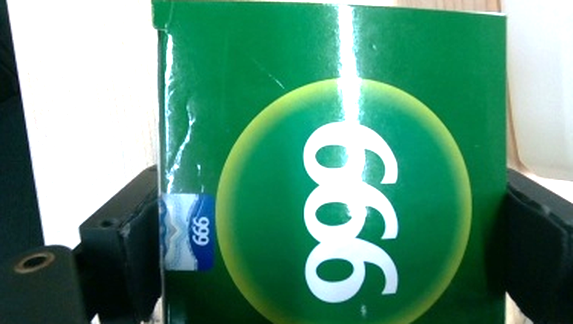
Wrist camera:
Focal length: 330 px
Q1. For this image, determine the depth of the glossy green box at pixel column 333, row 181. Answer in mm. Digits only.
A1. 60

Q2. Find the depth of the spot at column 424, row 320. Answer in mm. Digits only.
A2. 64

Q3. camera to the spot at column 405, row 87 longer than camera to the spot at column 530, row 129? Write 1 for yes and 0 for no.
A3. 0

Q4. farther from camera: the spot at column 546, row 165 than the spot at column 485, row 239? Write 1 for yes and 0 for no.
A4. 1

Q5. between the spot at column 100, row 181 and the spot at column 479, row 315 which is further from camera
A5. spot at column 100, row 181

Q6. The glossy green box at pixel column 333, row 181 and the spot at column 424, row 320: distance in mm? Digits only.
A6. 33

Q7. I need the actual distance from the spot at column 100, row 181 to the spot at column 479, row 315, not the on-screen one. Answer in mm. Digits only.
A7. 136

